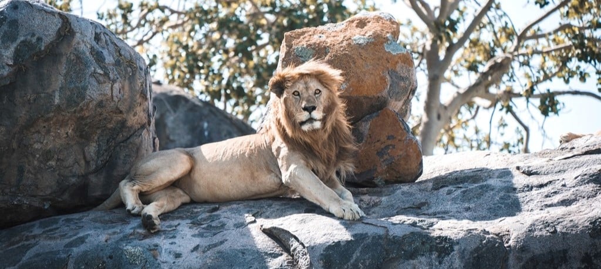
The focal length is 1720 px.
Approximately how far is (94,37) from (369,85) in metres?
2.78

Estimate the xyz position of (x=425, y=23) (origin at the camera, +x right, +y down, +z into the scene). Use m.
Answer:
(2.21, -1.95, 30.36)

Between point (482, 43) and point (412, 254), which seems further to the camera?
point (482, 43)

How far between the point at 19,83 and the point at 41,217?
166 cm

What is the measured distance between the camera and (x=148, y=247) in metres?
13.1

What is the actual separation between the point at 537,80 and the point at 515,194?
14111 mm

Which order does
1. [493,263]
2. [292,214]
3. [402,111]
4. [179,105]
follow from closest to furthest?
[493,263] → [292,214] → [402,111] → [179,105]

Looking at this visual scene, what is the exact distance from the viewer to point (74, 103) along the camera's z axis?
14625 mm

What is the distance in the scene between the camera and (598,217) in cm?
1225

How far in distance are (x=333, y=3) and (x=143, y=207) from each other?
1425cm

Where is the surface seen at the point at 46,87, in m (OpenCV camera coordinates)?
(-2.13, -0.39, 14.39)

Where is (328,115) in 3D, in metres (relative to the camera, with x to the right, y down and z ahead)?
(0.25, -0.16, 15.24)

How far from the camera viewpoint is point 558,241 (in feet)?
39.8

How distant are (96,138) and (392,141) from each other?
2753 mm

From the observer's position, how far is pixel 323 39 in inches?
664

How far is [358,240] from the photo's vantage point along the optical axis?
1258cm

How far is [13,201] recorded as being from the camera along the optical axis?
48.3 ft

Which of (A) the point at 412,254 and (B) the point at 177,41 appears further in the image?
(B) the point at 177,41

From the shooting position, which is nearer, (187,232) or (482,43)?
(187,232)

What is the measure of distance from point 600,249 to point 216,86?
19.2 meters

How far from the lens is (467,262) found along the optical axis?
39.6ft

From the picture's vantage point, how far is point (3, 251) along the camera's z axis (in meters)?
13.7

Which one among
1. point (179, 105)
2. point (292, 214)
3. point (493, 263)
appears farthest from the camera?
point (179, 105)
